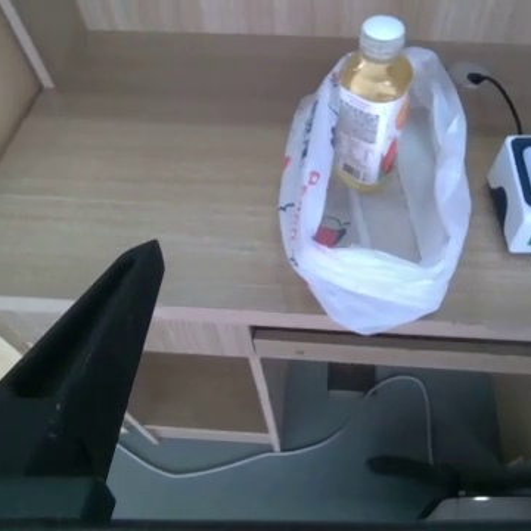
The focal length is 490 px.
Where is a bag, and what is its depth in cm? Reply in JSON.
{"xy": [368, 226], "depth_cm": 51.3}
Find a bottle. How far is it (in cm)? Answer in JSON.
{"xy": [378, 68], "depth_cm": 42.9}
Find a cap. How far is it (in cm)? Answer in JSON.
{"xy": [384, 28], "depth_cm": 41.3}
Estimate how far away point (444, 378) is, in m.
1.13
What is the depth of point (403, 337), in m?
0.54
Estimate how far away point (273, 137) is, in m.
0.59
